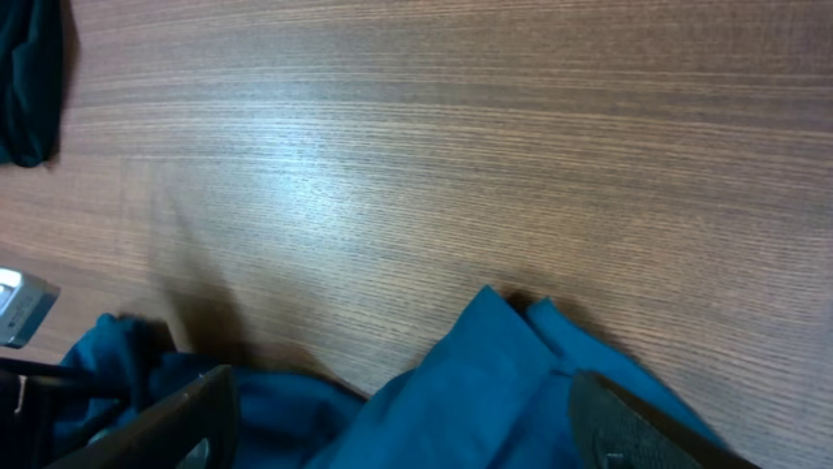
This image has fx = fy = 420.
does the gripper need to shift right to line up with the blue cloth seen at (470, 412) yes
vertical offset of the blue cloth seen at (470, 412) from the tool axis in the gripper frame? 10.7 cm down
